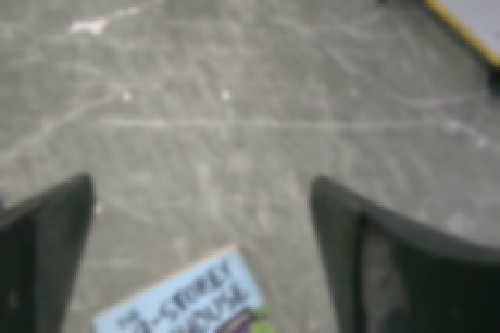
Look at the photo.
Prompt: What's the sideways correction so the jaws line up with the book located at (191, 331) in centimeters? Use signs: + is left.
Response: 1.7

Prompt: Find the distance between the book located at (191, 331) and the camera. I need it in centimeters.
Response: 29.6

